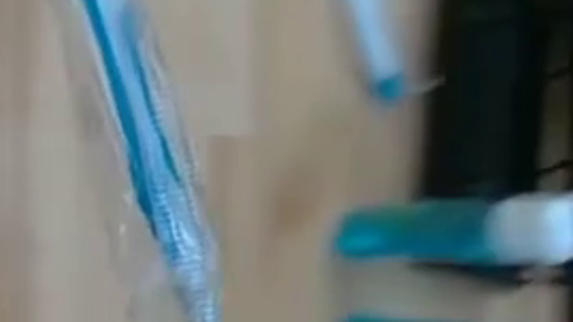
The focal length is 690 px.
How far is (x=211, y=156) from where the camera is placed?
0.883 ft

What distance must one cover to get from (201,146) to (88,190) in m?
0.051

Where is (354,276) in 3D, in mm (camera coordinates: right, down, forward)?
(29, 51, 316)

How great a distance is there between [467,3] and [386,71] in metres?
0.063

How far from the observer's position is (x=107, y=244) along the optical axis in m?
0.235

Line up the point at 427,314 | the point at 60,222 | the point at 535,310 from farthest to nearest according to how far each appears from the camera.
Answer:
the point at 535,310 > the point at 427,314 > the point at 60,222

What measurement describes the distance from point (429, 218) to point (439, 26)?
0.394ft

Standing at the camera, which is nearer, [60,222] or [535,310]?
[60,222]

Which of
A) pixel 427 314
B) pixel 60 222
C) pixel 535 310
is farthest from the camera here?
pixel 535 310

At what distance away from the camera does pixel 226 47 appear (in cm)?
28.0

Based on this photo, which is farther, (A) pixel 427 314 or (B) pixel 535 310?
(B) pixel 535 310

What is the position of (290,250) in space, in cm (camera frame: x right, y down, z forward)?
(0.1, 3.7, 29.2)

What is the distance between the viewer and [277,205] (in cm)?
29.0

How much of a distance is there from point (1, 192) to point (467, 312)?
0.248 m

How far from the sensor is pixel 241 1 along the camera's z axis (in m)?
0.287

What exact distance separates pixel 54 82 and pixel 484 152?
0.712ft

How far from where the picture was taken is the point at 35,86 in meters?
0.223

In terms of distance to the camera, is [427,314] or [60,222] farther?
[427,314]

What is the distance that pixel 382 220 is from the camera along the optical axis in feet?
0.985

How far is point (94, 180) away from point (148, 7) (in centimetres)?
6.8

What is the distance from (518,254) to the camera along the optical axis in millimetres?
257

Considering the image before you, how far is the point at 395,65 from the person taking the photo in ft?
1.135

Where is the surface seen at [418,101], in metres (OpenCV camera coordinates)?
(0.060, -0.027, 0.355)
